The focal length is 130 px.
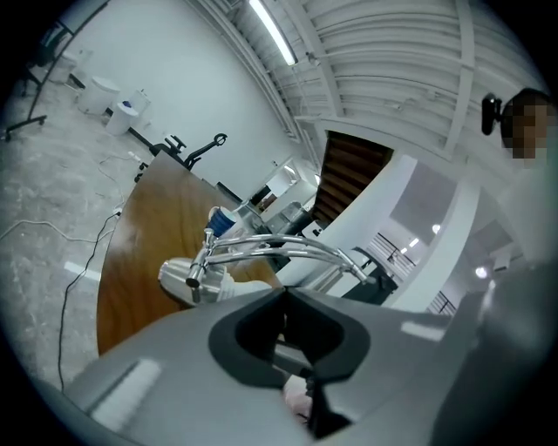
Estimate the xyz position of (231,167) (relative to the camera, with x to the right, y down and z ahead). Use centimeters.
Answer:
(-111.9, -127.2, 276.4)

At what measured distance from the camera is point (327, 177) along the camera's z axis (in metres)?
2.487

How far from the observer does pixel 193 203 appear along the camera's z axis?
440 mm

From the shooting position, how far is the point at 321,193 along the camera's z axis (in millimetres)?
2809

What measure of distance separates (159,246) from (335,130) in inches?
99.20

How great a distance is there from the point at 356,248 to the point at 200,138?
3143mm

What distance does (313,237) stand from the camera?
193.5 centimetres

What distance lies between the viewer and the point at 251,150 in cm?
275.7

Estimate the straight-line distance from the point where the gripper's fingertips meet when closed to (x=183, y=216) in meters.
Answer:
0.383

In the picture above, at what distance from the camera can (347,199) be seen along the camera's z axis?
2.293 metres

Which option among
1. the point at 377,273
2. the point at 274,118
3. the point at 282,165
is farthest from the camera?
the point at 282,165

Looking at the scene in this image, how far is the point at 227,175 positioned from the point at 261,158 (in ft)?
3.071

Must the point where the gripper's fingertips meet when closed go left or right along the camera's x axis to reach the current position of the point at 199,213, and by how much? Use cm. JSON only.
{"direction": "left", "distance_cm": 30.2}

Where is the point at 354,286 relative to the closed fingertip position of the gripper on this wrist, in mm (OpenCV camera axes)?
(693, 546, 972)

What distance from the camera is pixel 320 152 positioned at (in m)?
2.790

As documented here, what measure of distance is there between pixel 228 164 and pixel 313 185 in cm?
228.6

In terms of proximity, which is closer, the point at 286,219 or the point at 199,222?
the point at 199,222

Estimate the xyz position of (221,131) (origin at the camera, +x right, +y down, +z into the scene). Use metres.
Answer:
(-1.174, -1.834, 2.191)

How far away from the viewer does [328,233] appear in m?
1.215

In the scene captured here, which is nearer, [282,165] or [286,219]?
[286,219]

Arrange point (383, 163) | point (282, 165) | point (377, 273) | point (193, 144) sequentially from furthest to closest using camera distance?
1. point (282, 165)
2. point (193, 144)
3. point (383, 163)
4. point (377, 273)

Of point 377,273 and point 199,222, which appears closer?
point 199,222

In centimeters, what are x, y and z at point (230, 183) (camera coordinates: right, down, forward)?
(-120.7, -96.7, 299.0)

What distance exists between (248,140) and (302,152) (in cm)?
157.7

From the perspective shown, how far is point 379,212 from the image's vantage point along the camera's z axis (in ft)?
5.902

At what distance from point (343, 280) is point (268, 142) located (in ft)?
10.290

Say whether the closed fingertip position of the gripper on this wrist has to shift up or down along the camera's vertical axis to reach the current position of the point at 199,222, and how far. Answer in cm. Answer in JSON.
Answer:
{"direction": "up", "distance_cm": 5.6}
